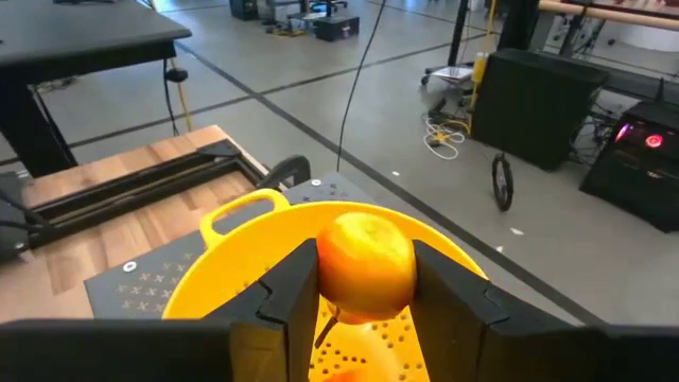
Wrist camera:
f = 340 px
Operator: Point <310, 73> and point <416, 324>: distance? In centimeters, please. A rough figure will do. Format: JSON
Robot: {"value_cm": 352}
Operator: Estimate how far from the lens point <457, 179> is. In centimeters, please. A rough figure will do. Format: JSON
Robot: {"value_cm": 206}
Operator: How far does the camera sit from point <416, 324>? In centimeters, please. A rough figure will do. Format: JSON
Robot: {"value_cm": 10}
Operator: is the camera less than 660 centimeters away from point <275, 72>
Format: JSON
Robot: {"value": true}
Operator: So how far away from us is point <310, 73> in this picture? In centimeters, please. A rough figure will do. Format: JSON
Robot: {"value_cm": 339}
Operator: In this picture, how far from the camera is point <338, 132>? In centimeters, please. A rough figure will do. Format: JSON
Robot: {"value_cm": 251}
